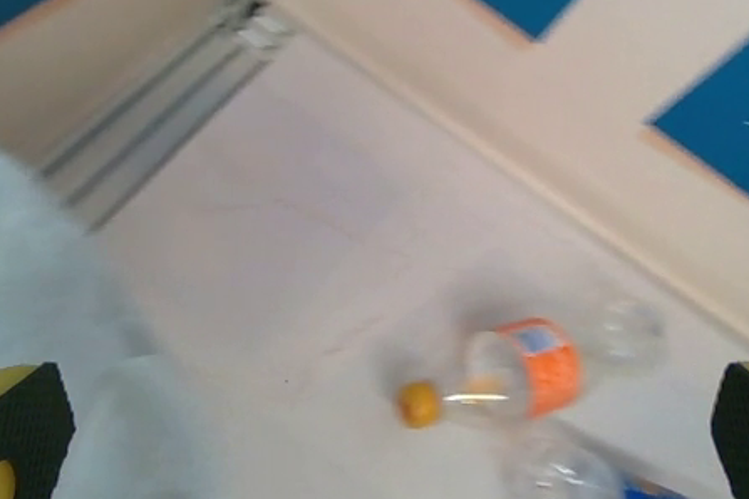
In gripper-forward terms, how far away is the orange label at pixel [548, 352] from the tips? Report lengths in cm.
Something like 29.9 cm.
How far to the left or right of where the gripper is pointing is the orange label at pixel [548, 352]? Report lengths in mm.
I'd say 122 mm right.
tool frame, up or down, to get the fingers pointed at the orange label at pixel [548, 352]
Move down.
